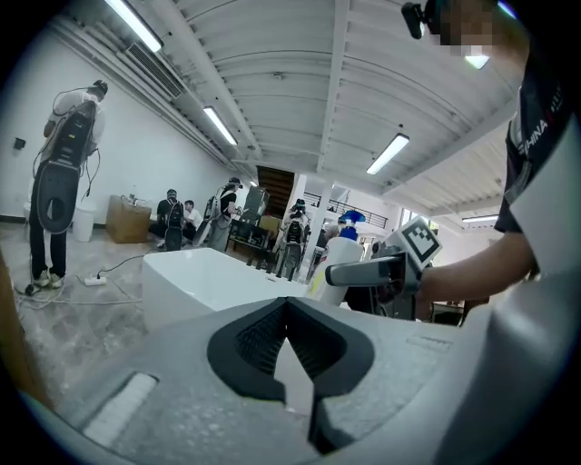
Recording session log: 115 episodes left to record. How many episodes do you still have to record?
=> I have 115 episodes left to record.
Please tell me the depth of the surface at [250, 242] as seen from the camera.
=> Approximately 3.63 meters.
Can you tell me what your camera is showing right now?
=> A wide-angle view over a gripper shows a white tub and a bottle with a blue top in a large white room, with an arm and a marked device on the right and several people in the background.
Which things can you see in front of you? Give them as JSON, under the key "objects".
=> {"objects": ["gripper jaws", "white tub", "bottle with a blue top", "handheld device with a black-and-white square marker", "cardboard box", "white bin", "people wearing backpacks", "ceiling lights", "power strip"]}
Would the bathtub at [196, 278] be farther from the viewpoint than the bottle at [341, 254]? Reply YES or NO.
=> YES.
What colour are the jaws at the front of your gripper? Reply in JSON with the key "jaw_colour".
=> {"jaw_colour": "black"}
